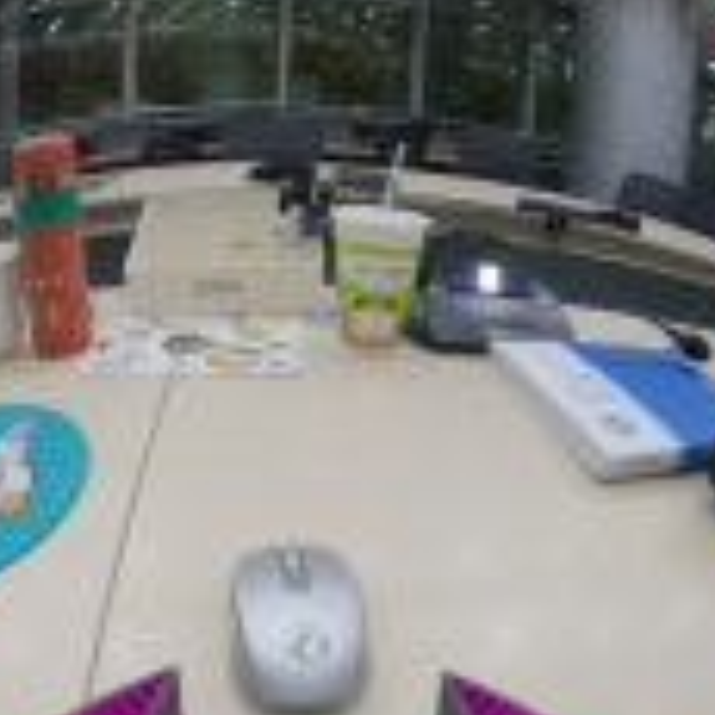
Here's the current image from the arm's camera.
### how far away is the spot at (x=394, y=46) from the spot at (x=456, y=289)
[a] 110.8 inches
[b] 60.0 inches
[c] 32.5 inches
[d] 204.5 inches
[d] 204.5 inches

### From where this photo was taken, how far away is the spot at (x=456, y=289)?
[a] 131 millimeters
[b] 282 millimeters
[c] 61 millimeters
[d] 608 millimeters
[d] 608 millimeters

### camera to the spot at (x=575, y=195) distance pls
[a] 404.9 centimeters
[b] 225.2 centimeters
[a] 404.9 centimeters

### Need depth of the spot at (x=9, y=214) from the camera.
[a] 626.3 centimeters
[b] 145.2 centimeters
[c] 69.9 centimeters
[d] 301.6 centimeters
[b] 145.2 centimeters

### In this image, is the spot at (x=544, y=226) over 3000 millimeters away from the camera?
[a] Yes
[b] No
[b] No

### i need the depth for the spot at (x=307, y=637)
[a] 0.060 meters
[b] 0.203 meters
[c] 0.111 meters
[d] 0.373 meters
[b] 0.203 meters

